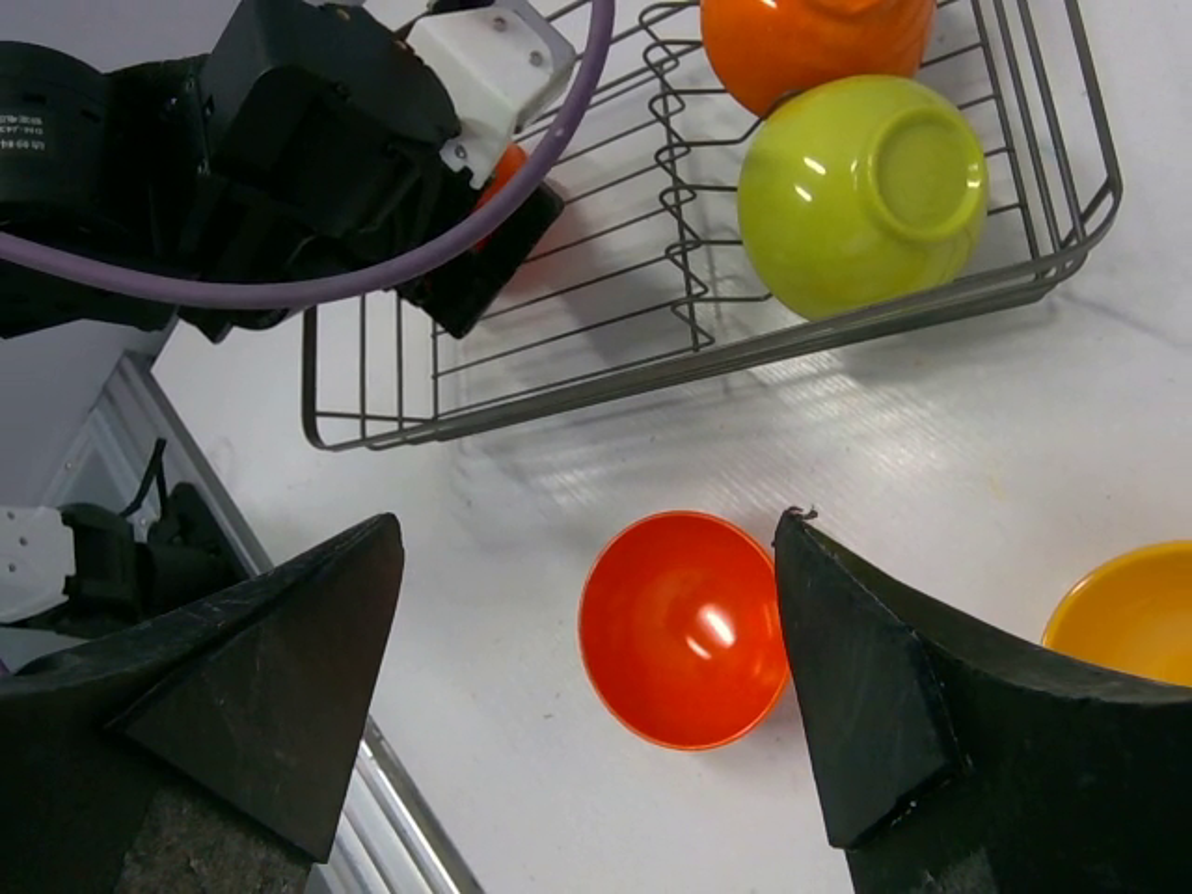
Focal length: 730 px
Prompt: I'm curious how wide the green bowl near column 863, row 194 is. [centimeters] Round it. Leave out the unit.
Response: 10

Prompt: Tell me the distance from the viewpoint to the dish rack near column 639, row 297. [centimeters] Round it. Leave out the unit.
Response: 46

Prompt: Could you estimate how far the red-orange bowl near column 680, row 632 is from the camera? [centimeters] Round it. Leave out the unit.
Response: 39

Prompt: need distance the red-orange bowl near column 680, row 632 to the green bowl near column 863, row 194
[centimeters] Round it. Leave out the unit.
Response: 23

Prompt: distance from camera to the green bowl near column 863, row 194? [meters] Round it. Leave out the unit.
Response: 0.28

